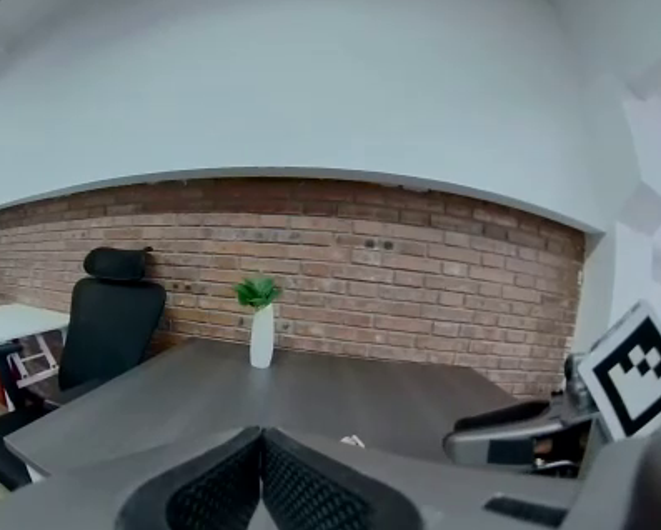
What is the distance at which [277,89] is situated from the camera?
0.862 metres

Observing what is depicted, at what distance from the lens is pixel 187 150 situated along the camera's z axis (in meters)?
0.829

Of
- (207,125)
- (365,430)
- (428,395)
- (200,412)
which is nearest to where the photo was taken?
(200,412)

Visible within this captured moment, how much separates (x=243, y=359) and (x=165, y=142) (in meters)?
0.898

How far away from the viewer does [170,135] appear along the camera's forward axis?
0.827 meters

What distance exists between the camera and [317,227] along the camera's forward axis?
990 millimetres

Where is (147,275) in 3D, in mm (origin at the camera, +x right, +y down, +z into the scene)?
(-802, 26, 923)

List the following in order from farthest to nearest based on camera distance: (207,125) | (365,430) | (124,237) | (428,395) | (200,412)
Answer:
1. (124,237)
2. (207,125)
3. (428,395)
4. (365,430)
5. (200,412)

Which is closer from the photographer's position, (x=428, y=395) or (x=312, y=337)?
(x=428, y=395)

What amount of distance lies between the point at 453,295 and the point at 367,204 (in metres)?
0.498

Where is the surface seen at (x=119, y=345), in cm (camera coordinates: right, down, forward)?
(-79.2, 29.3, 69.9)

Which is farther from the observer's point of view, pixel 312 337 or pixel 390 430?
pixel 312 337

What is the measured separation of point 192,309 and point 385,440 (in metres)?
0.872

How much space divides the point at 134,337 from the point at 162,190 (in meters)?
0.658

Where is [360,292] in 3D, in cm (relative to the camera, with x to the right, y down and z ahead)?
(11.7, 10.4, 99.1)

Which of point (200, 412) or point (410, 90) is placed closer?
point (200, 412)

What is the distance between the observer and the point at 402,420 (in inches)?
21.19

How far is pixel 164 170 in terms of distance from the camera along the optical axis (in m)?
0.820

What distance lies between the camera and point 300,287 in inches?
38.35

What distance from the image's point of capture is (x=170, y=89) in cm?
83.4

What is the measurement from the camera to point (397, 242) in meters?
1.012

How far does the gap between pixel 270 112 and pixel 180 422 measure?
1002 mm

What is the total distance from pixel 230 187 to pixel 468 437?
1.053 meters
